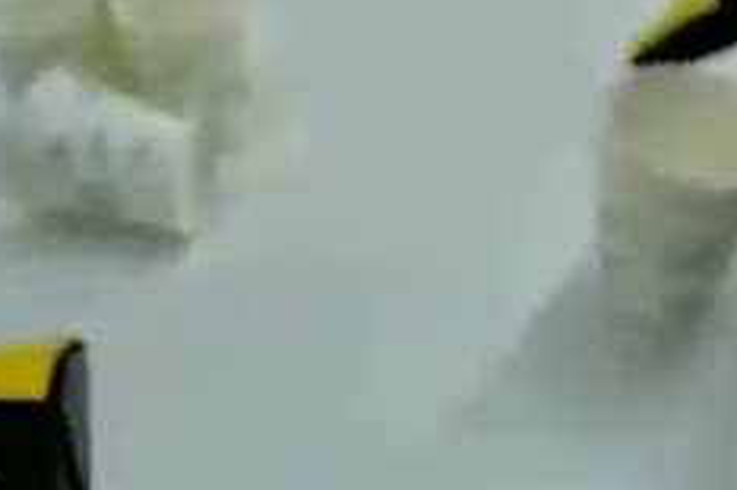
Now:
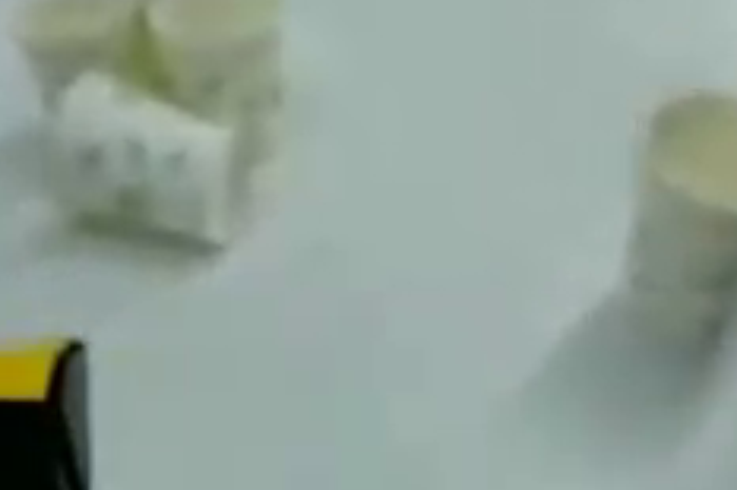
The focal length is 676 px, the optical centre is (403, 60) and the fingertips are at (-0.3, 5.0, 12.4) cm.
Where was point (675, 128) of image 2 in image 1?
[644, 106]
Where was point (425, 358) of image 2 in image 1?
[396, 346]
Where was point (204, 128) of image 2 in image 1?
[167, 120]
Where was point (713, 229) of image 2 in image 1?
[684, 207]
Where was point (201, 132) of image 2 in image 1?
[165, 124]
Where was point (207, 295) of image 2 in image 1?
[178, 287]
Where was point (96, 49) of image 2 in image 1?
[60, 45]
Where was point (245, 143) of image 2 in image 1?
[209, 135]
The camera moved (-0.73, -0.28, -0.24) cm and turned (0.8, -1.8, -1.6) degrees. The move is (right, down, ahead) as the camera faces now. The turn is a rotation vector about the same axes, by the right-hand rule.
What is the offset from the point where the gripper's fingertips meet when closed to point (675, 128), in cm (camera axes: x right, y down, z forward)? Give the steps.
Same point in image 1: (644, 106)
Lens distortion: too large to triangulate
Depth by eye ≈ 24.3 cm
Right of the camera ≈ 10.4 cm
Down from the camera ≈ 2.6 cm
From the fingertips = (right, down, depth) − fingertips = (10.4, 2.6, 24.3) − (-0.3, 5.0, 12.4) = (10.7, -2.4, 11.9) cm
Would closing now pinch that exact spot? no
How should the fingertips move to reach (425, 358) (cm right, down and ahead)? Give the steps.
Same point in image 1: (396, 346)
Lens distortion: too large to triangulate
Depth by eye ≈ 25.7 cm
Right of the camera ≈ 0.9 cm
Down from the camera ≈ 12.2 cm
From the fingertips = (right, down, depth) − fingertips = (0.9, 12.2, 25.7) − (-0.3, 5.0, 12.4) = (1.2, 7.2, 13.3) cm
Would closing now pinch that exact spot? no
